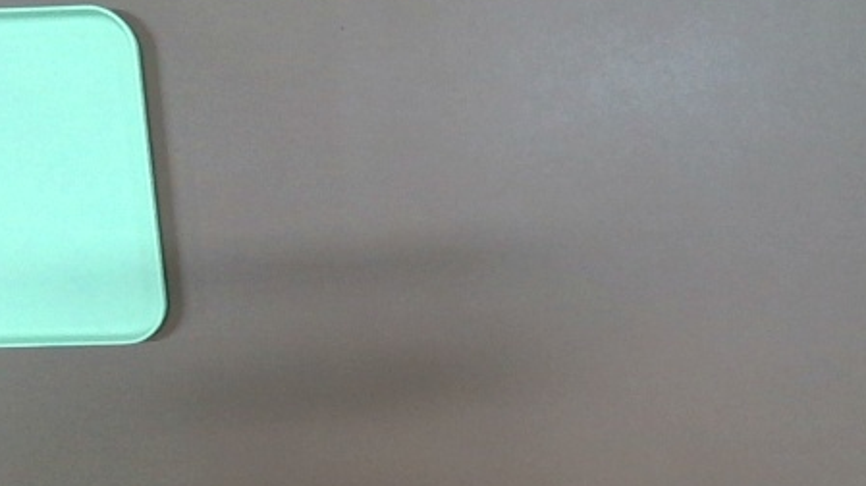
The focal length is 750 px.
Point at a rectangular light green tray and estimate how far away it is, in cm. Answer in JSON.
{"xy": [20, 174], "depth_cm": 59.3}
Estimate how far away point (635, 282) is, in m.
0.603
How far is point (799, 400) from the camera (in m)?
0.617
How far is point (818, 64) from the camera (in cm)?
56.9
